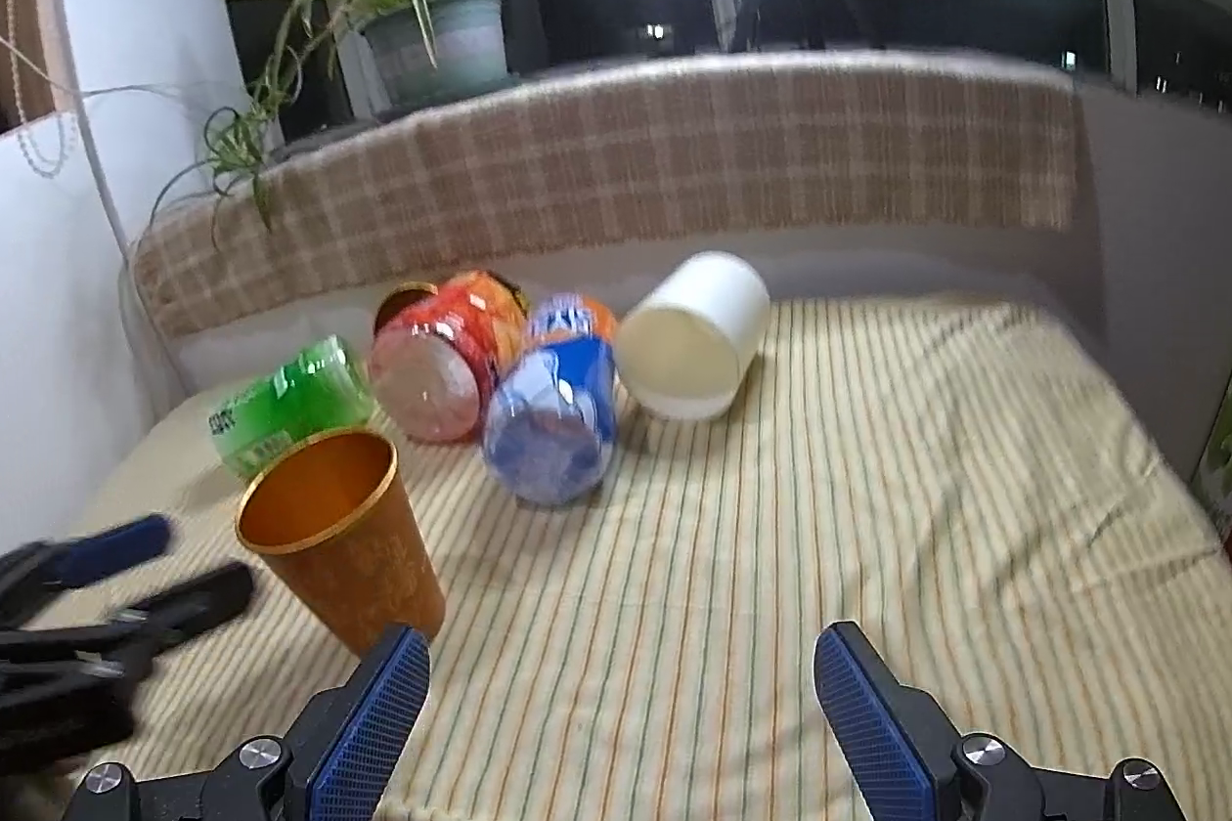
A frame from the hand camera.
Which direction, left or right as seen by the camera, moves the white cup at [684, 346] horizontally farther from the copper metal cup at [310, 513]?
A. right
B. left
A

In a left-to-right scan of the image, is the copper metal cup at [310, 513] met after or before the midpoint?
A. after
B. before
B

Treated as a south-up map, would the white cup at [684, 346] lie to the south of the copper metal cup at [310, 513]?
A. no
B. yes
B

